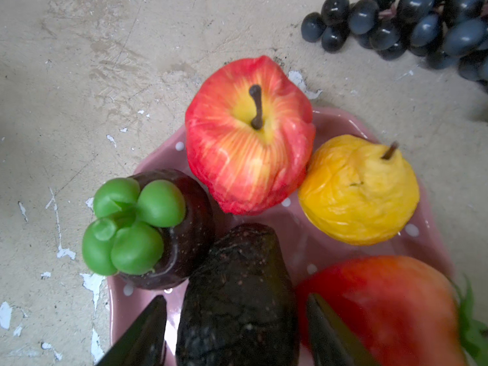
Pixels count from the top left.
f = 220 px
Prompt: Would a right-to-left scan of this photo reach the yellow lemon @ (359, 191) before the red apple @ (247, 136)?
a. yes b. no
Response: a.

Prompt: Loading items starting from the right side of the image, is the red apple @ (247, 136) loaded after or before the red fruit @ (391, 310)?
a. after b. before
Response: a.

